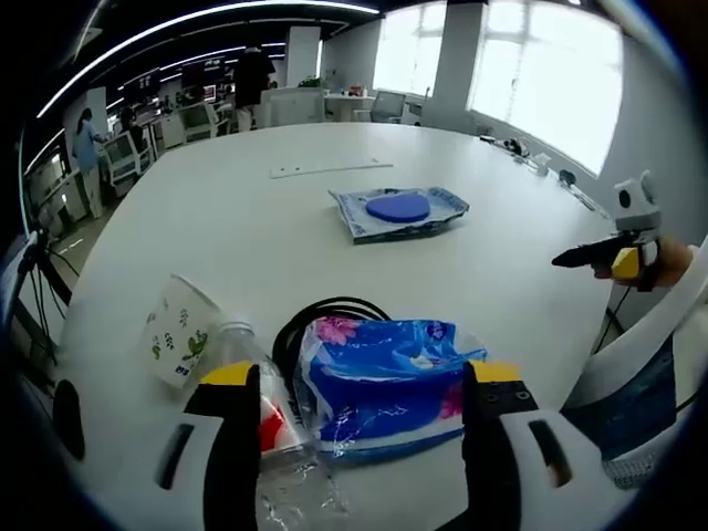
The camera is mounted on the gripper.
### Please compare the point at (424, 131) and the point at (351, 231) and say which is nearer to the camera.
point at (351, 231)

### Please compare the point at (533, 191) and the point at (281, 413) and say which is nearer to the camera.
point at (281, 413)

### Please compare the point at (393, 360) and the point at (379, 284) and say which is nearer to the camera.
point at (393, 360)

### What's the depth of the point at (530, 356) in this frame? Measure in mm. Digits only.
196

### Give me the direct distance from the point at (393, 360) to the point at (281, 413). Measure in mm. Digits only.
85

### If you stretched a string from the point at (533, 191) straight to the point at (379, 284), how long would it be? Measure in mm. Digits only.
740

